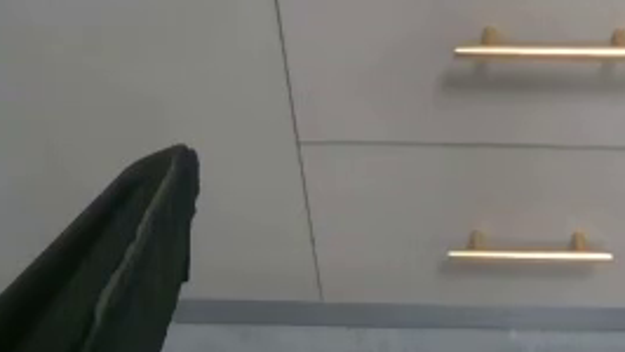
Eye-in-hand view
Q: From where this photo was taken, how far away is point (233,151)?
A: 69.5 centimeters
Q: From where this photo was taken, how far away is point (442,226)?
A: 73.6 centimeters
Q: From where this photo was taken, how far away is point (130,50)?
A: 62.5 centimeters
